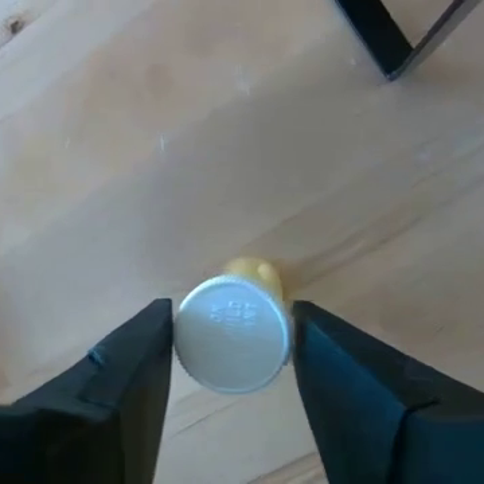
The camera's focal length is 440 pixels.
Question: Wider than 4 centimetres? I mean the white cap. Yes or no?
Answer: no

